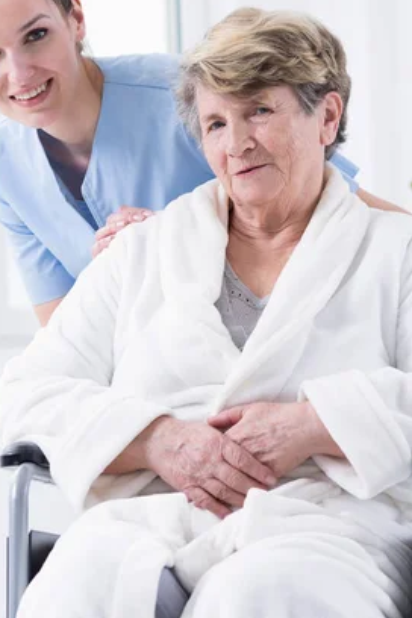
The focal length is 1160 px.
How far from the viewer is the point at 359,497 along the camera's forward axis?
1.42 m

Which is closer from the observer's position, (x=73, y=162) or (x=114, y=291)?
(x=114, y=291)

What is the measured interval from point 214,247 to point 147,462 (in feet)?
1.17

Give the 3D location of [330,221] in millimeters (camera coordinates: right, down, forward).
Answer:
(181, -126, 1676)

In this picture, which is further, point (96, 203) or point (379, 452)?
point (96, 203)

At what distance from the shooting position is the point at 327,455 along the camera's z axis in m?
1.48

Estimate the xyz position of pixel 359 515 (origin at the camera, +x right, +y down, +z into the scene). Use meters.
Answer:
(0.19, 0.25, 1.43)

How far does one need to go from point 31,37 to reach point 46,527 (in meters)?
1.71

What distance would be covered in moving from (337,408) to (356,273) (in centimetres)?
27

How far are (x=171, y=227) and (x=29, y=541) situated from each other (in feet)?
1.71

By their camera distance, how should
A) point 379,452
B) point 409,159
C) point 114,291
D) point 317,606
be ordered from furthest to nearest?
point 409,159 → point 114,291 → point 379,452 → point 317,606

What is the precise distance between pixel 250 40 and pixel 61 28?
0.48m

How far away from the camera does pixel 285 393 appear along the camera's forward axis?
156cm

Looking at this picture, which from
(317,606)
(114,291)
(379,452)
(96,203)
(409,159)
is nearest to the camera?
(317,606)

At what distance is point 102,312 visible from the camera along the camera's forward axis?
1.71 m

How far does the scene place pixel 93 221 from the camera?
2.17 m

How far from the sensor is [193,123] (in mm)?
1750

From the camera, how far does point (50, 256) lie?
2.26 metres

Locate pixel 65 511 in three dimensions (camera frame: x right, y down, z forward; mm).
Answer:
(-393, 567, 3297)

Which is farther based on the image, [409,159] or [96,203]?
[409,159]

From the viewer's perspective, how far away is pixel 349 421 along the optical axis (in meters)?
1.43

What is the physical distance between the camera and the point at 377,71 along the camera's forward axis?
3.54 meters

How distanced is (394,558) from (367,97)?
2.34 metres
